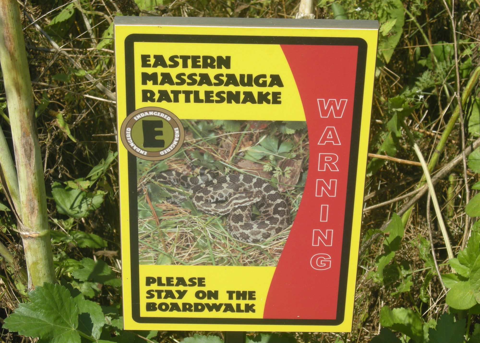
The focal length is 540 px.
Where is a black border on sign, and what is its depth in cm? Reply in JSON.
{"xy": [350, 175], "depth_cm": 63.3}
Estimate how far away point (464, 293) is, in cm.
70.1
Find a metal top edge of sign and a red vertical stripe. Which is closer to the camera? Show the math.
Metal top edge of sign: pixel (246, 21), depth ≈ 58.9 cm
Red vertical stripe: pixel (300, 247), depth ≈ 65.8 cm
Depths: 58.9 < 65.8
Answer: metal top edge of sign
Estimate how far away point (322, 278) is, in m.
0.668
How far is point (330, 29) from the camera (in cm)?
59.2
